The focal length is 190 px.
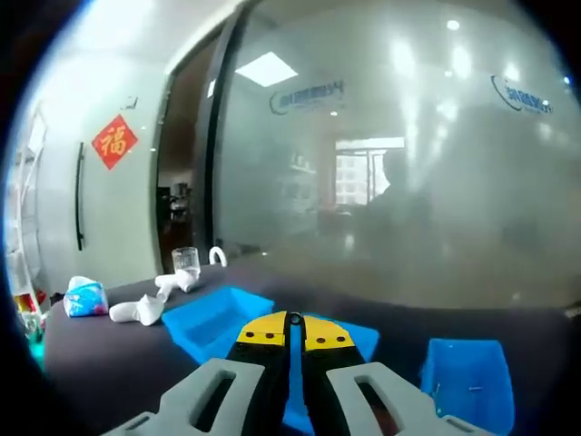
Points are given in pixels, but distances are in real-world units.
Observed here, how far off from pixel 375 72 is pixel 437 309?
58.0 centimetres

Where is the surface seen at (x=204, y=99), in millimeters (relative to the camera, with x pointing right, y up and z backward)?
(-414, 540, -624)

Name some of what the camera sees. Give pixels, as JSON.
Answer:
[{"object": "washer", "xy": [294, 317]}]

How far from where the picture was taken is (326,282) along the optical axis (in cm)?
48.9

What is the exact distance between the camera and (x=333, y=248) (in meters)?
0.466

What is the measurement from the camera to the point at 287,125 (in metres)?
0.491

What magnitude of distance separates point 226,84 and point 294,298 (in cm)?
85.4

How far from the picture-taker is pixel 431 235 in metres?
0.339

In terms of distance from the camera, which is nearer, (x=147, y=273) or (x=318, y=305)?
(x=318, y=305)

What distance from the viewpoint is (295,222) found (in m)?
0.515

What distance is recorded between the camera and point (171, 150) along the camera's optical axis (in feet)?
3.472

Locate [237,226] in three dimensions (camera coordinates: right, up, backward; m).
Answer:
(-0.220, -0.006, -0.645)

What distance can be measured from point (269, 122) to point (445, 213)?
1.745ft

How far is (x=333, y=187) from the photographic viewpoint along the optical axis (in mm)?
446

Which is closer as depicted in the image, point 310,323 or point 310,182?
point 310,323

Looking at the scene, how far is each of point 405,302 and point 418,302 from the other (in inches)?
1.35

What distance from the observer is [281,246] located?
551 mm

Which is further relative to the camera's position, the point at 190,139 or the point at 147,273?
the point at 147,273
